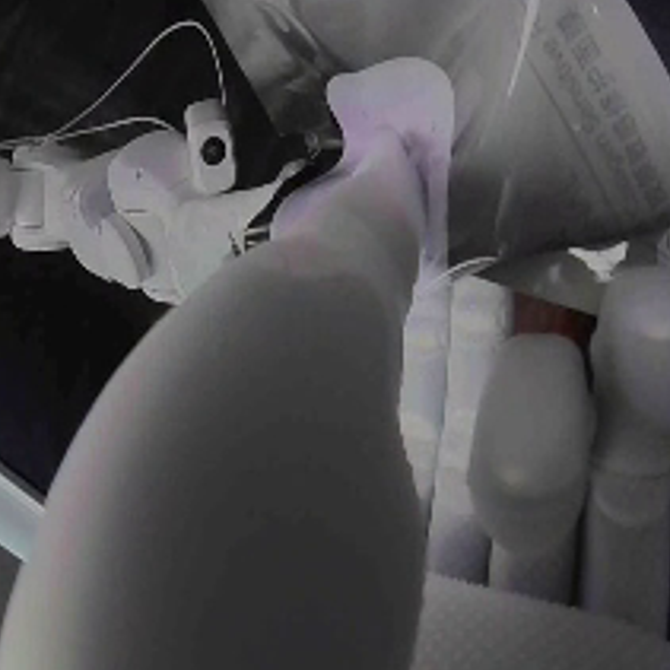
which of pixel x=42, y=4 and pixel x=4, y=315 does the camera see from farther away
A) pixel x=4, y=315
B) pixel x=42, y=4
A) pixel x=4, y=315
I'd like the distance from the camera to pixel x=1, y=449.
A) 1.9 meters
B) 1.4 meters
B) 1.4 meters
When you look at this photo, can you tell me which of the two, pixel x=14, y=490 or pixel x=17, y=309, is positioned farther away from the camera that took it?
A) pixel x=14, y=490
B) pixel x=17, y=309
A) pixel x=14, y=490
Please report the distance between the lens and pixel x=7, y=296.
A) 3.6 meters
B) 1.2 meters
C) 2.1 meters
D) 0.7 meters
B) 1.2 meters
